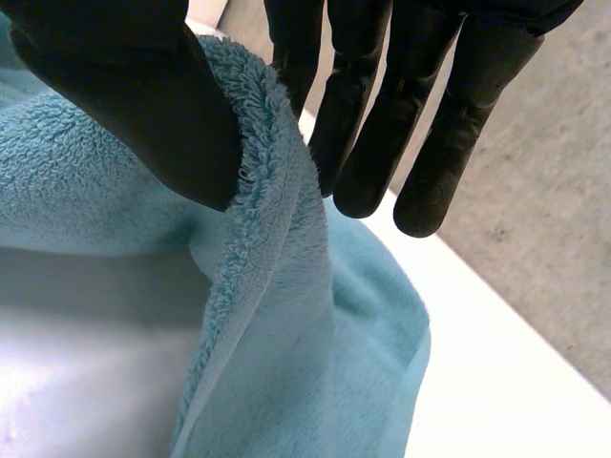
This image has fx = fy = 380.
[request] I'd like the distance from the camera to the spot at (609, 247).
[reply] around 519 mm
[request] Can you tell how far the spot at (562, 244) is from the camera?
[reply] around 551 mm
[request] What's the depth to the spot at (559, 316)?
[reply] around 564 mm
